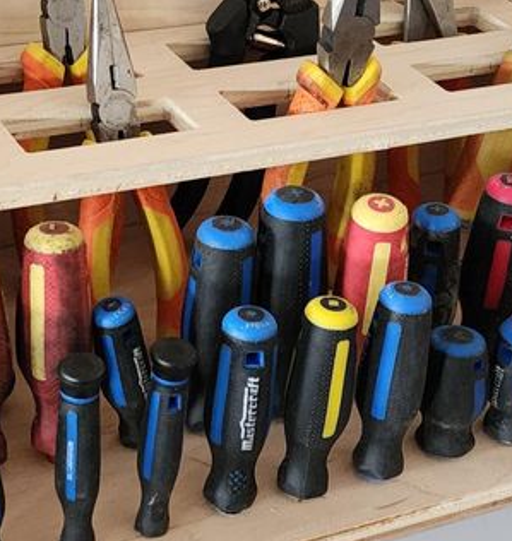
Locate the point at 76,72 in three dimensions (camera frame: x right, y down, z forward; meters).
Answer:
(-0.12, -0.13, 0.92)

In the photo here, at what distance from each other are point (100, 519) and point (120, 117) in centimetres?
25

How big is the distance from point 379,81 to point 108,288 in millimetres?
229

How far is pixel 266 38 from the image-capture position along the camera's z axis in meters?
0.97

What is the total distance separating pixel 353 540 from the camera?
883 millimetres

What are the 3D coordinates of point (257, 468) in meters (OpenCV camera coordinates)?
(0.00, 0.13, 0.92)

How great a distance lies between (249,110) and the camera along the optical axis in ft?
3.13

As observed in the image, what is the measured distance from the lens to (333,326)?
2.72 feet

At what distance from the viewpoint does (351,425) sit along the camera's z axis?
976 mm

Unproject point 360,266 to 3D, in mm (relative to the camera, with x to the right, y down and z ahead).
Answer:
(67, -3, 891)

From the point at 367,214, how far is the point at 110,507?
245 millimetres

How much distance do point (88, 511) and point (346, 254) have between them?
23 cm

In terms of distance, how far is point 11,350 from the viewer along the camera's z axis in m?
0.86

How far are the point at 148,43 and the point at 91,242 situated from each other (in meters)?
0.16

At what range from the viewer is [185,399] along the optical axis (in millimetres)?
823

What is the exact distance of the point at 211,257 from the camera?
845 mm

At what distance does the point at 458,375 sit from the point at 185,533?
0.20m

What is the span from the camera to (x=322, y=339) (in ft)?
2.74
